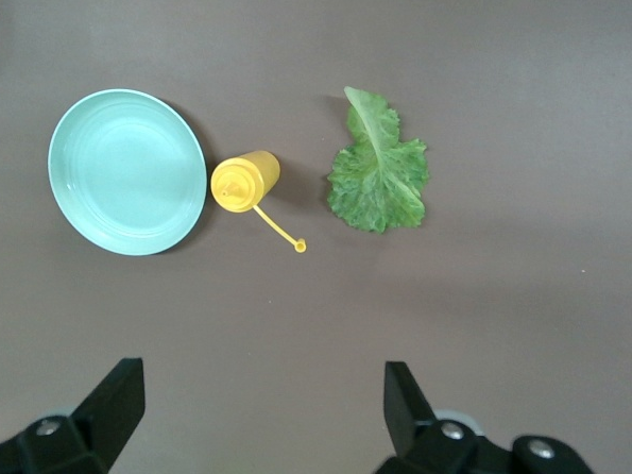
For pointing at the leaf, the required shift in the wrist image is up.
The picture puts the leaf at a depth of 46cm.
With respect to the gripper tips, the lateral displacement of the leaf is 11cm to the right.
